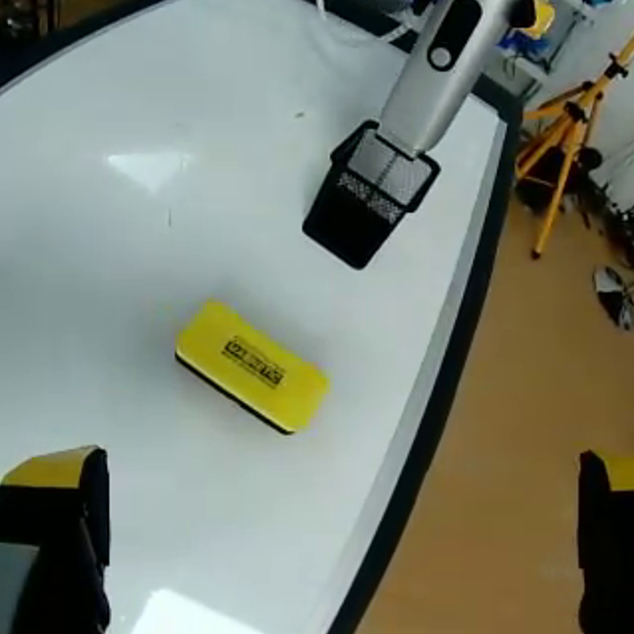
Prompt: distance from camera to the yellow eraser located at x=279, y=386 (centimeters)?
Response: It's roughly 27.9 cm from the lens.

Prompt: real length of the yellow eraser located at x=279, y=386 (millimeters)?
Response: Probably 107 mm.

